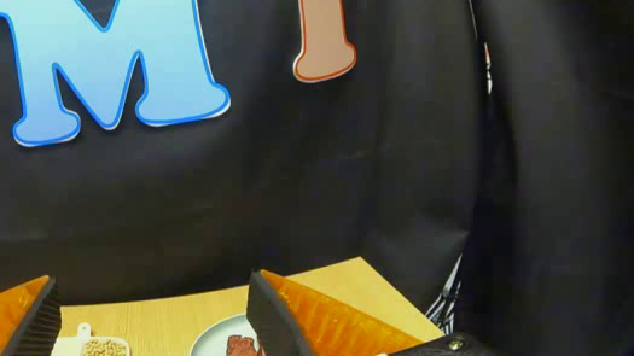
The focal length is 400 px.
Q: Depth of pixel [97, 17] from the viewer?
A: 46.6 cm.
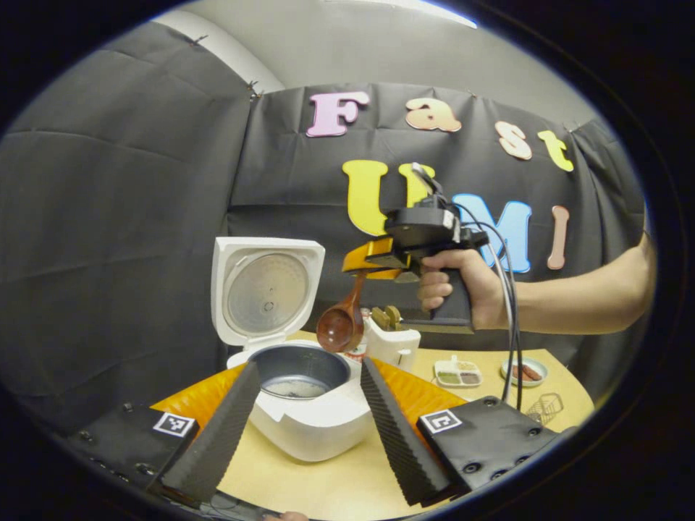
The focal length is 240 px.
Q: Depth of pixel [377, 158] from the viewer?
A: 84.5 cm.
